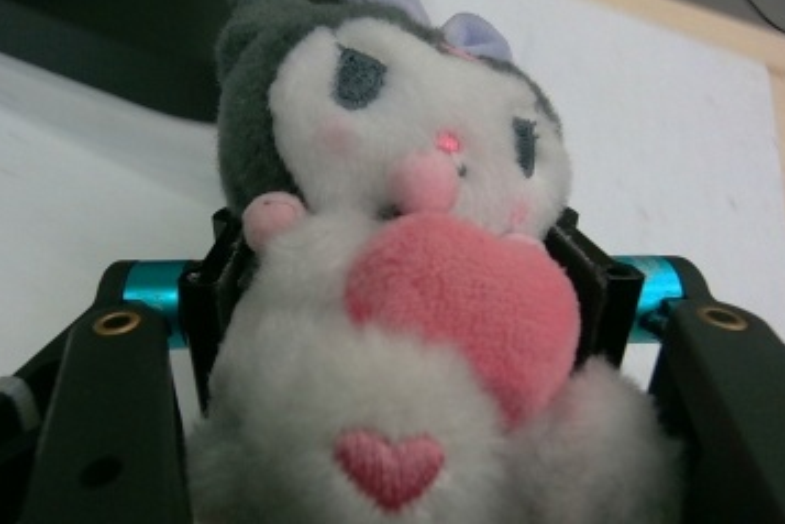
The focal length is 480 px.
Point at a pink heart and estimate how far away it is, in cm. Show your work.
Location: (462, 311)
Opposite edges: (377, 237), (570, 367)
Size in pixels = √((570 − 377)² + (367 − 237)²) = 233 px
Real size ≈ 3.2 cm
Depth = focal length × real size ÷ size in pixels = 480 × 3.2 ÷ 233 = 6.6 cm
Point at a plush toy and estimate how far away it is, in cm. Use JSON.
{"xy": [403, 269], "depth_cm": 6.3}
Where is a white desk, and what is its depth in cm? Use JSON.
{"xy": [5, 181], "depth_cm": 15.5}
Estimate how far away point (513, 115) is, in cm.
8.6
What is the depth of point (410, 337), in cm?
6.0
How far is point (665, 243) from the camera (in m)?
0.18
